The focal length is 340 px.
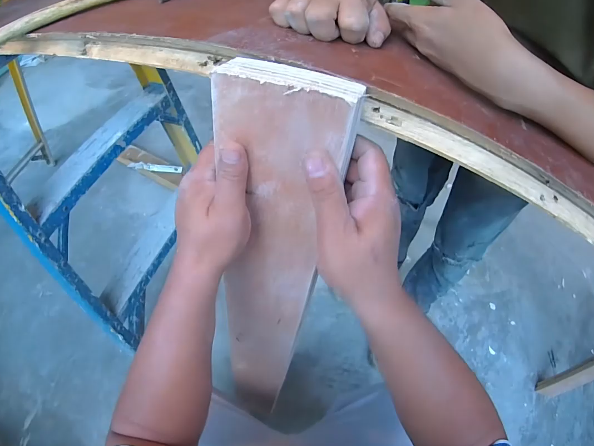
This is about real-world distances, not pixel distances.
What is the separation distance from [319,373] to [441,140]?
839 mm

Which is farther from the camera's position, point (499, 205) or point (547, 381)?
point (547, 381)

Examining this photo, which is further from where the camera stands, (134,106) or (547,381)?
(547,381)

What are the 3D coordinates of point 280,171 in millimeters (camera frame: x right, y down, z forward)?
(-12, -40, 260)

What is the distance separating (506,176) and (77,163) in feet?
2.25

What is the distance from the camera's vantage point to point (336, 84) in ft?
0.72

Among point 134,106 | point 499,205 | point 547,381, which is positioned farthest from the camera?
point 547,381

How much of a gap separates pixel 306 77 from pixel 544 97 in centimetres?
19.5

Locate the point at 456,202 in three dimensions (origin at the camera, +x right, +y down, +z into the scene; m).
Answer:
(0.335, -0.050, 0.660)

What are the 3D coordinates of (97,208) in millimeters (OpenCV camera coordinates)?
(-774, -76, 1172)

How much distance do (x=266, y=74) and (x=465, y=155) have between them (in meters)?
0.17

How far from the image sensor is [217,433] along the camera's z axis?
19.90 inches

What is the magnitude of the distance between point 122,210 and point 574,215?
4.180ft

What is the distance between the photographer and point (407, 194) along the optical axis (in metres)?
0.79

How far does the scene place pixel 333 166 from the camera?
233 mm

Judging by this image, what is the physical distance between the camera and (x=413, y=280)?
87.1 centimetres

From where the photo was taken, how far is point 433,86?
0.25 m

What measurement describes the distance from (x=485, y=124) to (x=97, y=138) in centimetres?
68.3

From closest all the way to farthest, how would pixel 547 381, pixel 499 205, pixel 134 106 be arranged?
1. pixel 499 205
2. pixel 134 106
3. pixel 547 381

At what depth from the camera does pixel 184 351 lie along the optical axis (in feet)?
0.95

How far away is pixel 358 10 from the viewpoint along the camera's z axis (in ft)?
0.81

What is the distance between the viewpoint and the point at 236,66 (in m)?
0.22
